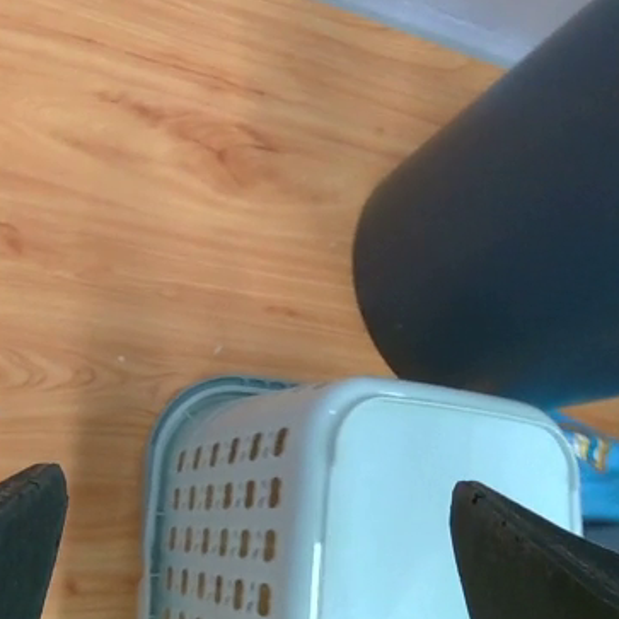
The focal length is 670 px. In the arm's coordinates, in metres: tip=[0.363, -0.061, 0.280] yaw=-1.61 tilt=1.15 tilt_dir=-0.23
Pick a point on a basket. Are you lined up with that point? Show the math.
Basket: at (384, 604)
Spot straight below the gripper: (80, 530)
Offset right in the picture ≈ 0.098 m
Offset up in the picture ≈ -0.031 m
Picture right, in the arm's axes = (cos(yaw), sin(yaw)) = (cos(-1.61), sin(-1.61)) = (-0.039, -0.999)
Picture up, in the arm's axes = (-sin(yaw), cos(yaw)) = (0.999, -0.039)
Move = offset right · picture right + offset up · picture up = 0.098 · (-0.039, -0.999) + (-0.031) · (0.999, -0.039) = (-0.035, -0.097) m
Target = tip + move = (0.363, -0.061) + (-0.035, -0.097) = (0.328, -0.158) m
Distance to move = √((-0.035)² + (-0.097)²) = 0.103 m
Lined up (within 0.02 m)? 0.103 ≥ 0.02, so no
